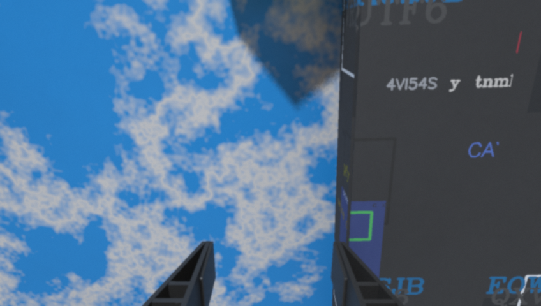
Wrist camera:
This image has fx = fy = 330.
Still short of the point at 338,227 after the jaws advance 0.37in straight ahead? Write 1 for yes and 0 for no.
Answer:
1
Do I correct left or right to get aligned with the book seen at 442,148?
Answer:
right
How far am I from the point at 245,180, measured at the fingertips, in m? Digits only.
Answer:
0.039
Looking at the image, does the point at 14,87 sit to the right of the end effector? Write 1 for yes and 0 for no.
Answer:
0
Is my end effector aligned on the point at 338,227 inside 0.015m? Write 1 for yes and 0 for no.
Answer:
0
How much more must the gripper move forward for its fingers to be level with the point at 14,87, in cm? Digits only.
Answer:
3.2
